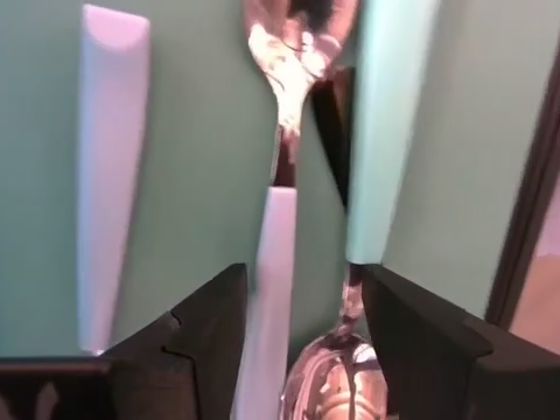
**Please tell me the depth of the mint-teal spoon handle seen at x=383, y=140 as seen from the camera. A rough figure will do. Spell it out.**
ten centimetres

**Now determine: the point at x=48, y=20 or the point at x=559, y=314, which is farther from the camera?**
the point at x=559, y=314

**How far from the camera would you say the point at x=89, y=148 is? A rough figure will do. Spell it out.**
nine centimetres

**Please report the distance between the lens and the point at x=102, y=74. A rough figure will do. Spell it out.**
nine centimetres

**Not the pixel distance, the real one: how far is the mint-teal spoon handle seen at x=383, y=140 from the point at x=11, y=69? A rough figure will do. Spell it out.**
nine centimetres

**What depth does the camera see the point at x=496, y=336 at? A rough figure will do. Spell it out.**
seven centimetres

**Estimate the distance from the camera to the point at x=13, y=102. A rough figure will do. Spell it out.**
nine centimetres

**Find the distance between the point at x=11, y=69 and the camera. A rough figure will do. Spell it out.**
nine centimetres

